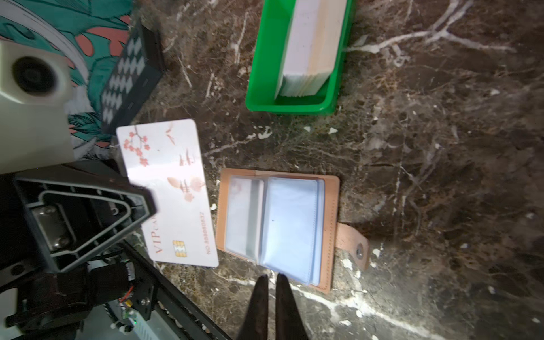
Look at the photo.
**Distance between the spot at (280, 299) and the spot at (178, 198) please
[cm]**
About 8.2 centimetres apart.

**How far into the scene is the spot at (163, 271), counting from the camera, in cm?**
Roughly 34.5 centimetres.

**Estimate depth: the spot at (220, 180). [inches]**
The depth is 11.0 inches.

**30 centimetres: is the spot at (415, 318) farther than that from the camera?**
no

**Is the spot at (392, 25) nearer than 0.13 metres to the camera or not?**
no

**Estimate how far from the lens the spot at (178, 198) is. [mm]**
119 millimetres.

